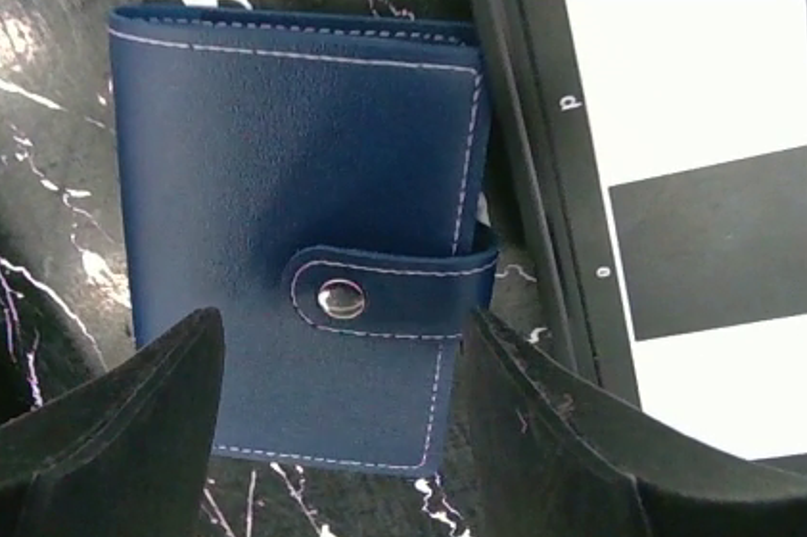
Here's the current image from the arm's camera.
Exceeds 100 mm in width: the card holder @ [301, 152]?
No.
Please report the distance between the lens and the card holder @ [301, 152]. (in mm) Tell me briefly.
It's about 142 mm away.
